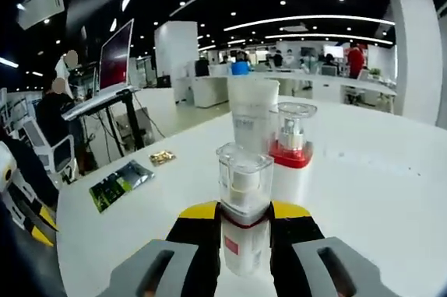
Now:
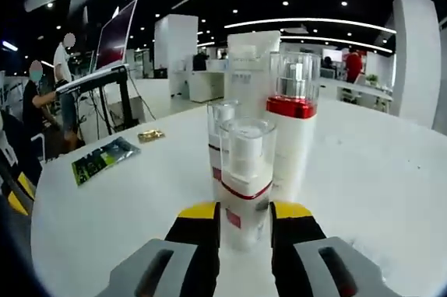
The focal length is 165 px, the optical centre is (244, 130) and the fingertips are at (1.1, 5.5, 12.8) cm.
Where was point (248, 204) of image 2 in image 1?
[245, 231]
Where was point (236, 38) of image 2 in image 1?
[237, 84]
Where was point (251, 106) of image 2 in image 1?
[254, 147]
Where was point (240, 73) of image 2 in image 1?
[243, 119]
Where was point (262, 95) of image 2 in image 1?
[264, 140]
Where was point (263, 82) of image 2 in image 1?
[264, 128]
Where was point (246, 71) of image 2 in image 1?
[249, 118]
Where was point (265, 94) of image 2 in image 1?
[266, 140]
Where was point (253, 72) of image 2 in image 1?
[255, 119]
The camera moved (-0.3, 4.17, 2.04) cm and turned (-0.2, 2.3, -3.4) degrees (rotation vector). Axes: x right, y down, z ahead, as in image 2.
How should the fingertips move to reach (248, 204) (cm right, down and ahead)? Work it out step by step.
Same point in image 1: (245, 231)
Lens distortion: too large to triangulate
Depth by eye ≈ 9.5 cm
Right of the camera ≈ 0.2 cm
Down from the camera ≈ 4.6 cm
Offset = (right, down, depth) - fingertips = (0.2, 4.6, 9.5) - (1.1, 5.5, 12.8) = (-0.9, -0.9, -3.3) cm
If I closed now, would that point be between the fingertips? maybe
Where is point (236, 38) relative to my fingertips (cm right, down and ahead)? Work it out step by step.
Same point in image 1: (237, 84)
Lens distortion: too large to triangulate
Depth by eye ≈ 14.4 cm
Right of the camera ≈ -0.8 cm
Down from the camera ≈ -9.1 cm
Offset = (right, down, depth) - fingertips = (-0.8, -9.1, 14.4) - (1.1, 5.5, 12.8) = (-1.9, -14.6, 1.6) cm
If I closed now, would that point be between the fingertips? no
